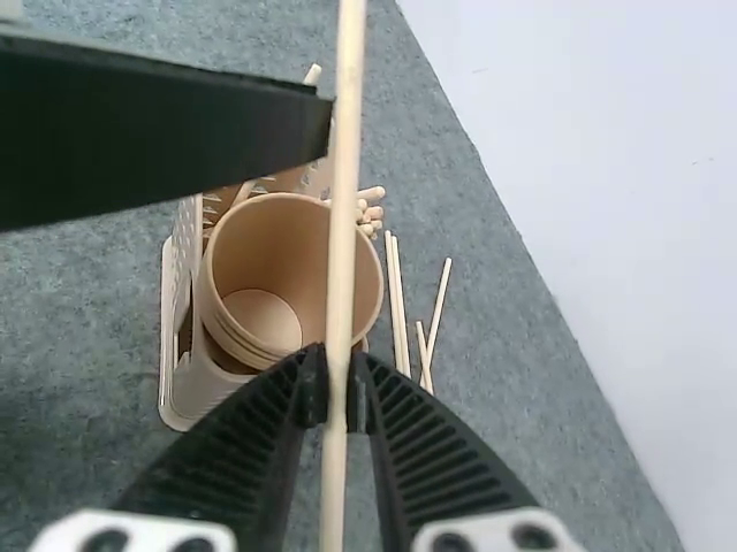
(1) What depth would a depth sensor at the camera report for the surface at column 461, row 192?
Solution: 23.7 inches
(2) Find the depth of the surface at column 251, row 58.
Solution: 20.6 inches
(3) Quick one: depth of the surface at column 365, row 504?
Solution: 15.1 inches
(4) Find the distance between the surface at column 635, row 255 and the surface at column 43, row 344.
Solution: 20.5 inches
